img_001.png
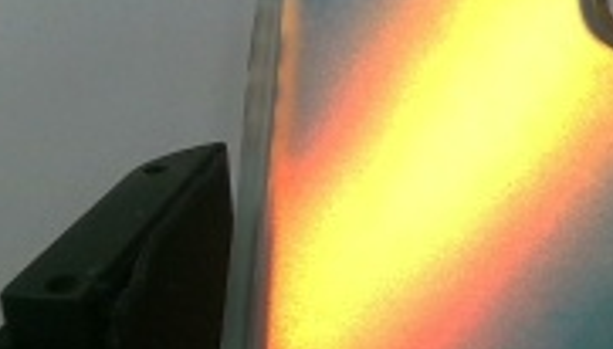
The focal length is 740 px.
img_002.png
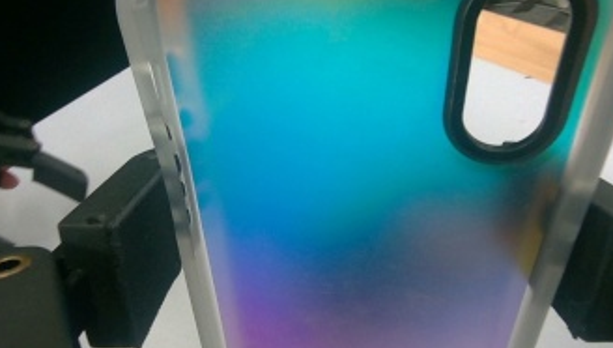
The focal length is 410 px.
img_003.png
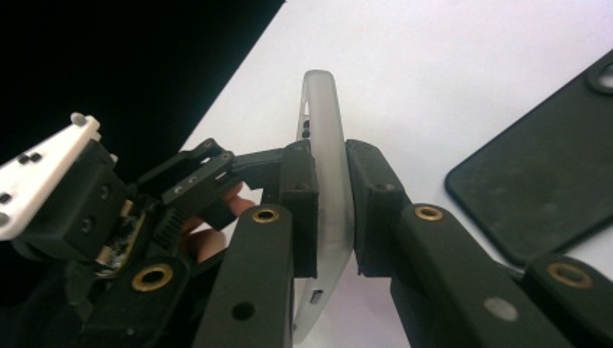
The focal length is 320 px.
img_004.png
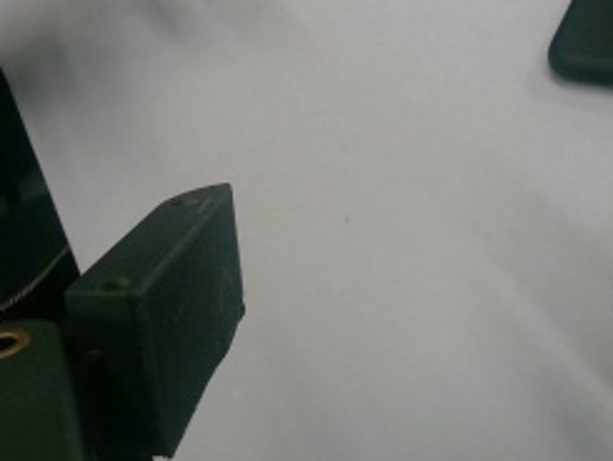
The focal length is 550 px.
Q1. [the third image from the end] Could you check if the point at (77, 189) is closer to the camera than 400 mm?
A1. yes

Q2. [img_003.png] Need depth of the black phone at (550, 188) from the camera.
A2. 179 mm

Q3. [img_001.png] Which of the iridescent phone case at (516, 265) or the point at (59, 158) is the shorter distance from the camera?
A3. the iridescent phone case at (516, 265)

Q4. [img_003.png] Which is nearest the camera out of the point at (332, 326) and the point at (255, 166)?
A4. the point at (255, 166)

